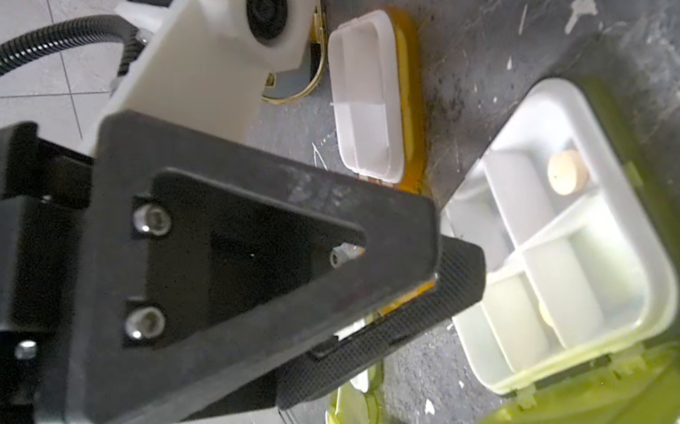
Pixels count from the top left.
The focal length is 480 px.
- Please compare the spot at (x=167, y=381) and the spot at (x=179, y=25) and say which is nearer to the camera. Tell me briefly.
- The spot at (x=167, y=381) is closer.
- Which one is deeper in the image, the spot at (x=472, y=378) or the spot at (x=348, y=99)? Tell me briefly.
- My answer is the spot at (x=348, y=99).
- What is the true 3D distance from the spot at (x=348, y=99) to the spot at (x=472, y=378) in centimeters? Tell me briefly.
- The distance is about 13.5 cm.
